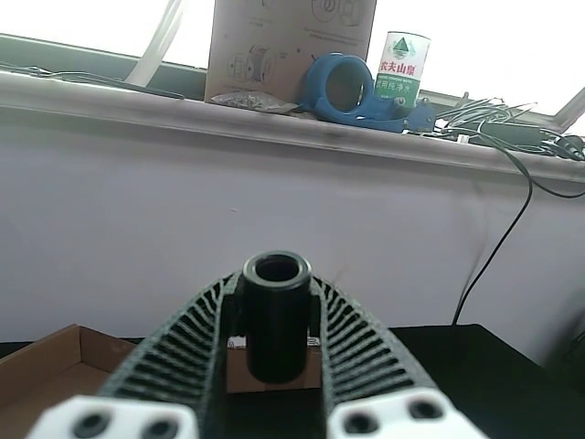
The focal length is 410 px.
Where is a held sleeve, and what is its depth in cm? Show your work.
Location: (274, 321)
Edges: (273, 383), (277, 251)
Size in pixels = sqrt((277 - 273)^2 + (383 - 251)^2) = 132 px
True size ≈ 4.3 cm
Depth = focal length * true size / size in pixels = 410 * 4.3 / 132 = 13.4 cm
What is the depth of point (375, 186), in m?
0.54
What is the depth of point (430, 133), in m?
0.54
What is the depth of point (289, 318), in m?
0.12
